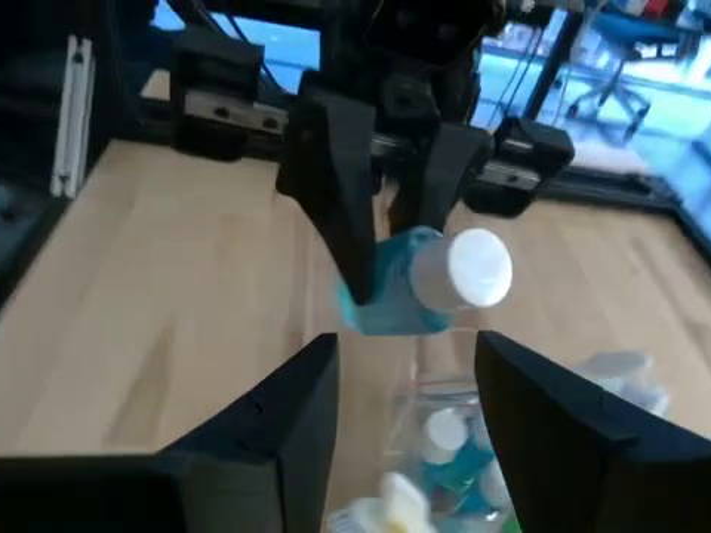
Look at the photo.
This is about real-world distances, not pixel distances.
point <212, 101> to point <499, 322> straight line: 13.6 in
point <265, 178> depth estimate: 21.3 in
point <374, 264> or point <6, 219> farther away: point <6, 219>
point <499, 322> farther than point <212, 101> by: 10.1 in
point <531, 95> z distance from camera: 101.3 in
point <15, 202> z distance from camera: 19.0 in
